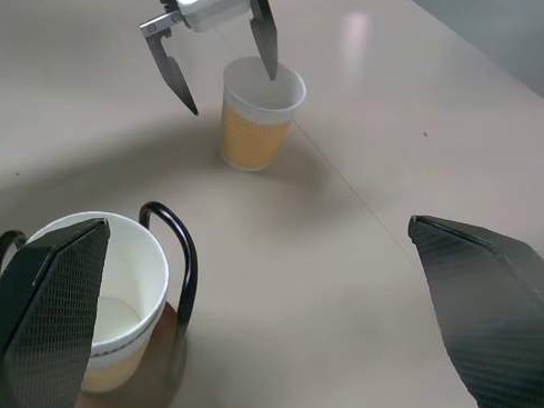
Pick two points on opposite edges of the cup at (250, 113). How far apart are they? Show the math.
True size: about 6.2 cm
Edges: (222, 112), (293, 116)
Size in the image = sqrt((293 - 222)^2 + (116 - 112)^2) = 71 px
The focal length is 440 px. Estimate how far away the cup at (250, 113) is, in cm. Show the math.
Distance = focal length * true size / size in the image = 440 * 6.2 / 71 = 38.4 cm
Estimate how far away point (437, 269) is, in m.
0.09
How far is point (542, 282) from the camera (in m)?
0.07
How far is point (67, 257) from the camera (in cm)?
7.8
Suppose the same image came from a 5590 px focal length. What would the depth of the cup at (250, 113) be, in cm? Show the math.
Distance = focal length * true size / size in the image = 5590 * 6.2 / 71 = 488.1 cm
